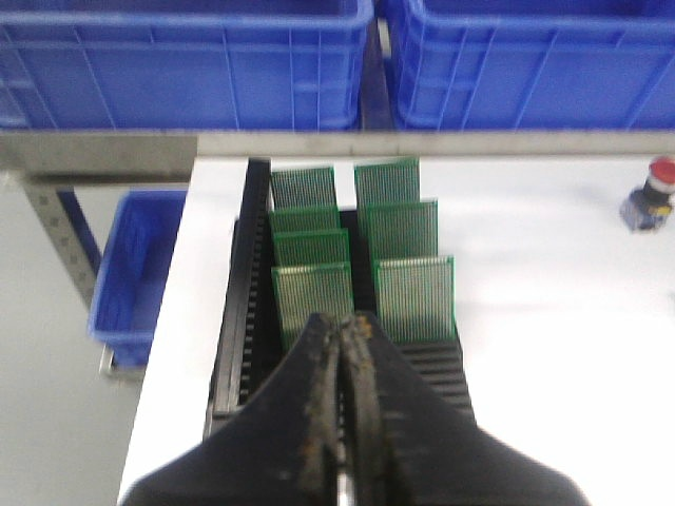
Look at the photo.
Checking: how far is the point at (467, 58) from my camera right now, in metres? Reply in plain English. Close to 0.535 m.
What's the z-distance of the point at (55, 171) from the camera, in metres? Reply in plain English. I'd say 0.638 m.
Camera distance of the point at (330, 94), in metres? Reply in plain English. Somewhere near 0.569 m.
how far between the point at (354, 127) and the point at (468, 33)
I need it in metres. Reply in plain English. Just about 0.167 m.
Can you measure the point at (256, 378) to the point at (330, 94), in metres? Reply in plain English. It's about 0.339 m.
